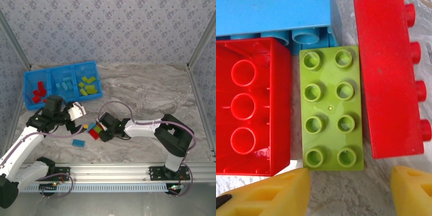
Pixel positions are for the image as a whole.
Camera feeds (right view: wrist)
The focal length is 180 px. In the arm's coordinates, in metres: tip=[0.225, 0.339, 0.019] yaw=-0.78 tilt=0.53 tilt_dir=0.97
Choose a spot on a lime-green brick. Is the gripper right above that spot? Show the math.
Lime-green brick: pixel (332, 110)
Spot straight below the gripper: (351, 172)
Offset right in the picture ~ -0.008 m
Offset up in the picture ~ 0.033 m
Picture right, in the arm's axes = (cos(yaw), sin(yaw)) = (cos(-0.78), sin(-0.78)) = (0.711, -0.703)
Picture up, in the arm's axes = (-sin(yaw), cos(yaw)) = (0.703, 0.711)
Move = offset right * picture right + offset up * picture up = -0.008 * (0.711, -0.703) + 0.033 * (0.703, 0.711) = (0.018, 0.029) m
New position = tip + move = (0.225, 0.339) + (0.018, 0.029) = (0.243, 0.368) m
Length of the move = sqrt(0.018**2 + 0.029**2) = 0.034 m
Lined up (within 0.02 m)? 0.034 >= 0.02, so no
